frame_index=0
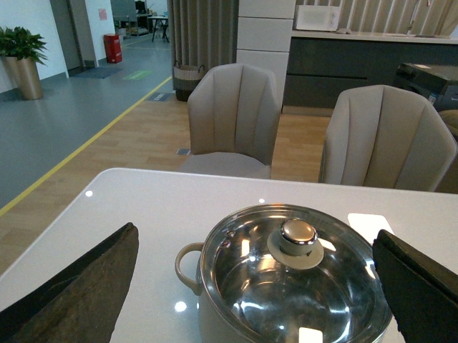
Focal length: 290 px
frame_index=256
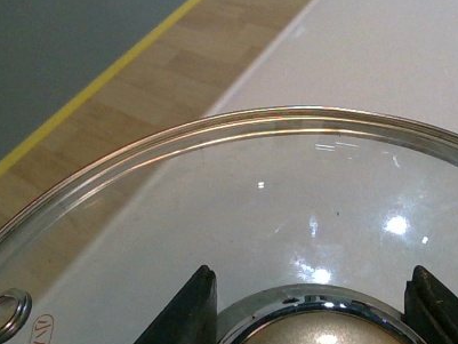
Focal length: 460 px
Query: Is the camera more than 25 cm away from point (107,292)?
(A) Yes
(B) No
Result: B
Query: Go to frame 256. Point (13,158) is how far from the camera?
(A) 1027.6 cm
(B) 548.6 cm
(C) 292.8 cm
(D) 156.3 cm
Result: D
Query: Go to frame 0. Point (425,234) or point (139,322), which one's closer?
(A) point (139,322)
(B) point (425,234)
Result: A
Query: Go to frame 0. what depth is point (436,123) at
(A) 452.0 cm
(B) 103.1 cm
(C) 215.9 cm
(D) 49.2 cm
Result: B
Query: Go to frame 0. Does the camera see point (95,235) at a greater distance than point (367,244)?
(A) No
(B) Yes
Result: B
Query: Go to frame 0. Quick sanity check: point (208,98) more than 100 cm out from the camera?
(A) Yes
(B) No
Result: A
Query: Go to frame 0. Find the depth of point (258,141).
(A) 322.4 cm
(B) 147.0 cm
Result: B
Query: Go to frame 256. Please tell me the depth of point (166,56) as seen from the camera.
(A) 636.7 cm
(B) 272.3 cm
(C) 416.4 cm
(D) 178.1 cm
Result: D
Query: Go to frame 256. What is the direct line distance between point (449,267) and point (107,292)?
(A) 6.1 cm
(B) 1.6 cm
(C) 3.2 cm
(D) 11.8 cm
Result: D
